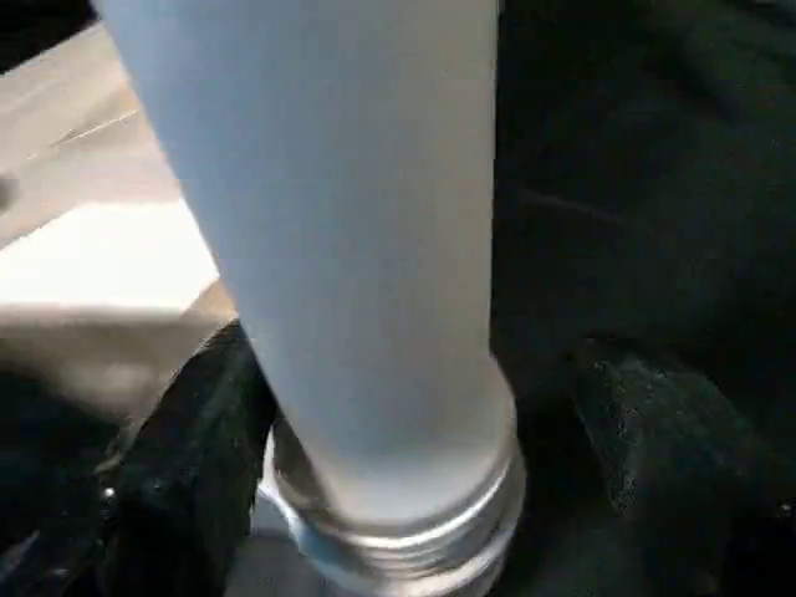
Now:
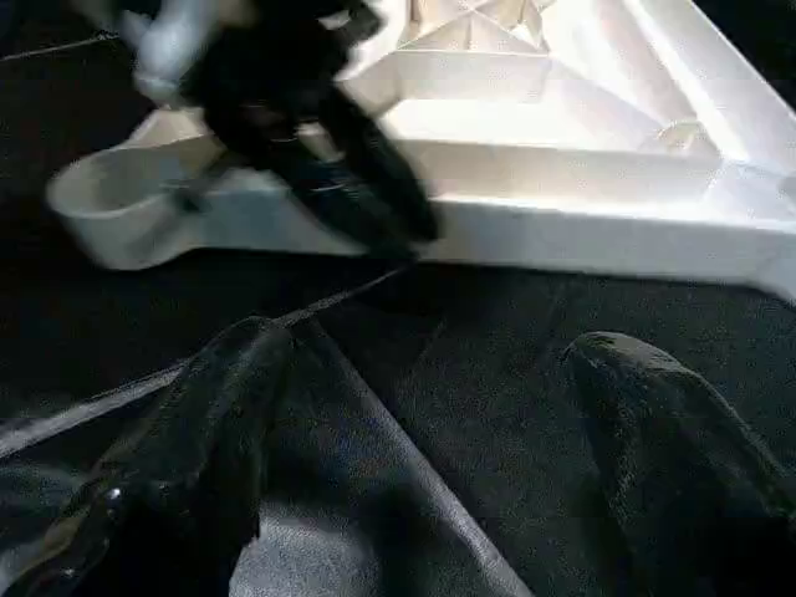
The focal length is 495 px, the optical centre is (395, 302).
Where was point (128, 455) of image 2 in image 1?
on the gripper
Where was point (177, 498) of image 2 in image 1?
on the gripper
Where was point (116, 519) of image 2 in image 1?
on the gripper
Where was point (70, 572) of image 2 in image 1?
on the gripper
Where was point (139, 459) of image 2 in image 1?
on the gripper
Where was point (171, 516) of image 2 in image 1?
on the gripper
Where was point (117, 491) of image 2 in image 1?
on the gripper
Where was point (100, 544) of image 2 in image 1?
on the gripper
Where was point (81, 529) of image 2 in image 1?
on the gripper
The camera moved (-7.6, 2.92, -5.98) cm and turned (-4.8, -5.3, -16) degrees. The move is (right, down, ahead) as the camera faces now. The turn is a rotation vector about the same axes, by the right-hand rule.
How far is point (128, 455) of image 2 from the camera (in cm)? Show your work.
Same point in image 1: it moves with the camera, so can't triangulate
Depth by eye ≈ 6.3 cm
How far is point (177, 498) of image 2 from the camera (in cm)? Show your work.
Same point in image 1: it moves with the camera, so can't triangulate
Depth by eye ≈ 5.9 cm
